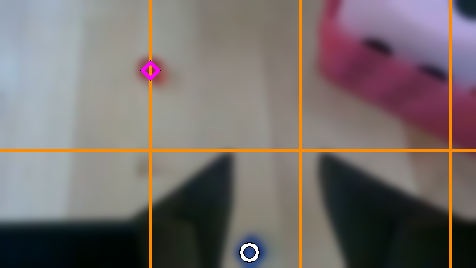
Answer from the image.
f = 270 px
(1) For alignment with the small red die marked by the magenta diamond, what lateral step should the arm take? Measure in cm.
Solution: Approximately 8.5 centimeters to the left.
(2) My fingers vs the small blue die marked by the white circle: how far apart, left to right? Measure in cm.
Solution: My estimate is 1.4 centimeters to the left.
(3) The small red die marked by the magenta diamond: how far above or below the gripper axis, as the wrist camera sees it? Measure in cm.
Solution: Around 2.3 centimeters up, I think.
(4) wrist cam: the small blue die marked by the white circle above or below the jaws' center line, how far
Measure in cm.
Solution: Offset is 7.6 centimeters down.
